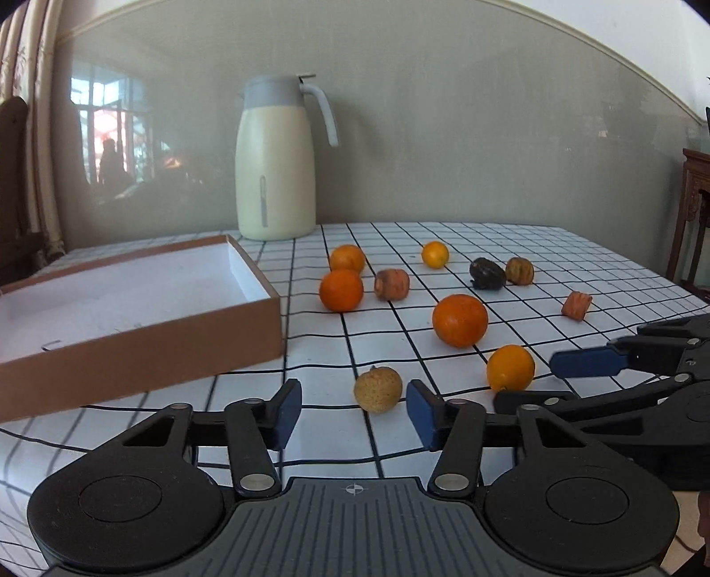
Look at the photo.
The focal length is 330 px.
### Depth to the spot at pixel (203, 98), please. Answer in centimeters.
50.6 cm

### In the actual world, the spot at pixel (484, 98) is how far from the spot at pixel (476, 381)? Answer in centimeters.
65.3 cm

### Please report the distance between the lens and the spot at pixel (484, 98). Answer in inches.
22.6 in

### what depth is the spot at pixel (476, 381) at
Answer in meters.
0.206 m

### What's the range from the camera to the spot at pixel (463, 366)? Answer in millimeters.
221 mm

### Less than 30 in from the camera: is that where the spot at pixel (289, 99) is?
yes

